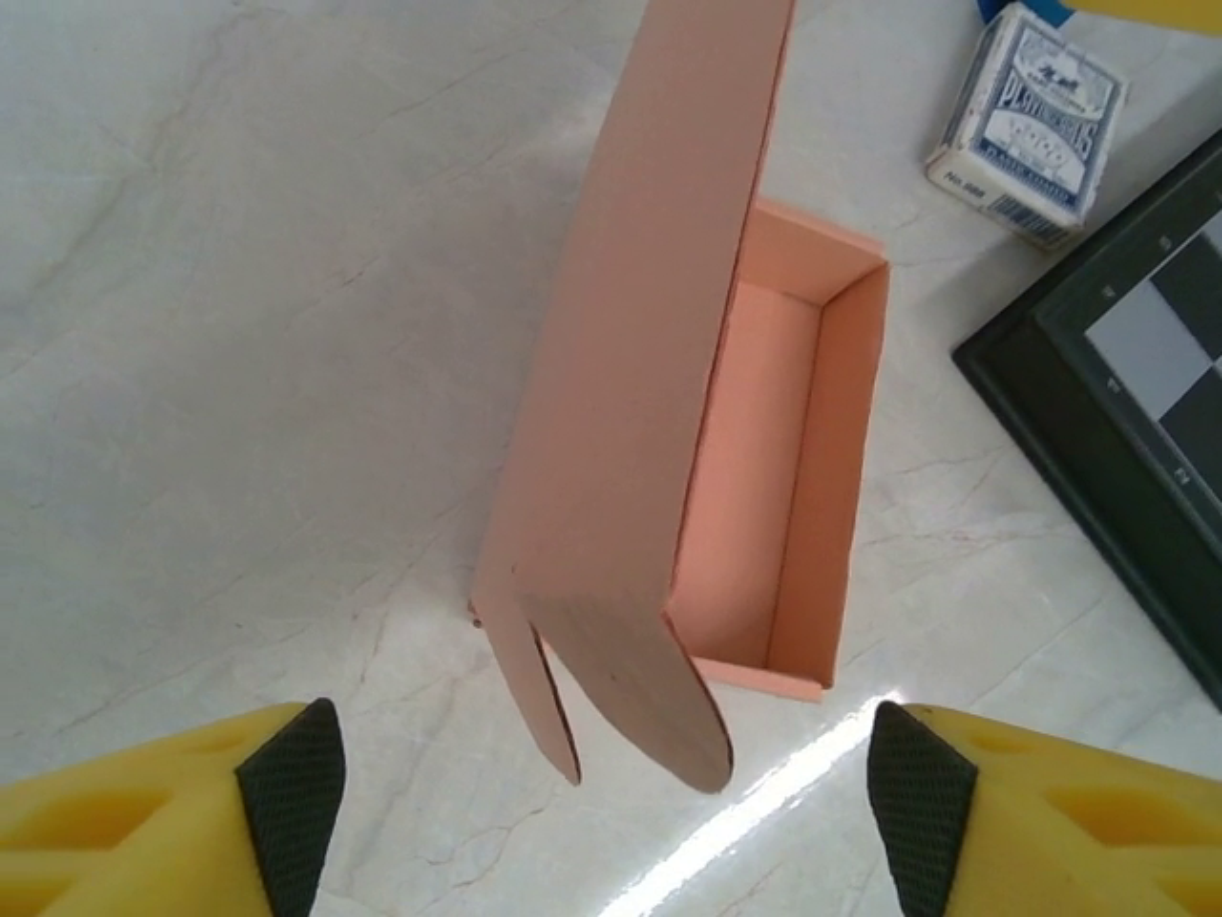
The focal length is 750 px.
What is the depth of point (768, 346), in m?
0.281
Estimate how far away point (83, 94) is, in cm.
24.2
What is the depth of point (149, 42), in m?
0.251
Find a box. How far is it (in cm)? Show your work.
Location: (1020, 153)
Opposite edges: (961, 95), (1107, 157)
Size in pixels = √((1107 - 961)² + (157 - 95)²) = 159 px
True size ≈ 6.8 cm
Depth = focal length × true size / size in pixels = 750 × 6.8 / 159 = 32.1 cm
